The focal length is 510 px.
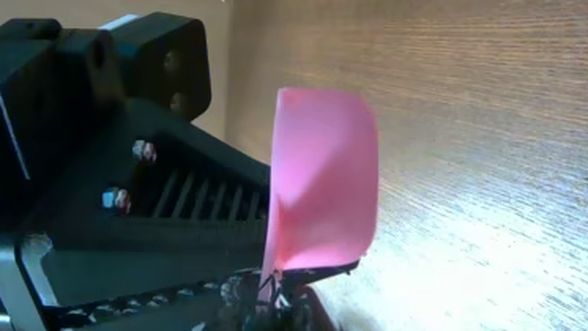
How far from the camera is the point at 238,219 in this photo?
0.140 metres

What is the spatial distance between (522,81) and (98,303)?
0.215m

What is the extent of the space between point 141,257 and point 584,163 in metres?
0.190

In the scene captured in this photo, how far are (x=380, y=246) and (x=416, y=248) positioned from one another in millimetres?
47

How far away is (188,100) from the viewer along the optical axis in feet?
0.686

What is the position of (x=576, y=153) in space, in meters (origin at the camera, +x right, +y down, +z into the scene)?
(0.121, -0.005, 0.223)

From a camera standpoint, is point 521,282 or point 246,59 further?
point 246,59

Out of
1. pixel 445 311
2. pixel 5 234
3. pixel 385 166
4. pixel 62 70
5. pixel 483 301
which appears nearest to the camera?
pixel 5 234

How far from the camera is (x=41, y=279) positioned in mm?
112

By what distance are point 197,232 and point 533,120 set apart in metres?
0.187

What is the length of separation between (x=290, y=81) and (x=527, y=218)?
1.135ft

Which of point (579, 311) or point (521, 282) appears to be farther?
point (521, 282)

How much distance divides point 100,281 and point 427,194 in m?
0.245

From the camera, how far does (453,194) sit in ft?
0.990

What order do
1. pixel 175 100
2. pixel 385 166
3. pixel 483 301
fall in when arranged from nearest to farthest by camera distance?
pixel 175 100
pixel 483 301
pixel 385 166

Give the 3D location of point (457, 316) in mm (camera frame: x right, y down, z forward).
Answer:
(93, 85, 302)

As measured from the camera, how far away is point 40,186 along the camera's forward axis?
0.123 meters

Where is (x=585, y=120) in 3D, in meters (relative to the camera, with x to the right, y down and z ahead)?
(0.123, -0.019, 0.218)

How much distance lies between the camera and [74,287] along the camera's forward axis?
115 millimetres

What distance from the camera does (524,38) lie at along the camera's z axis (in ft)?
0.809

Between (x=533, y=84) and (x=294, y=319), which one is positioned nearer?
(x=294, y=319)

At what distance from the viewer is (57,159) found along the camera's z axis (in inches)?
5.16

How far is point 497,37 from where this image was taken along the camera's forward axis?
0.264m
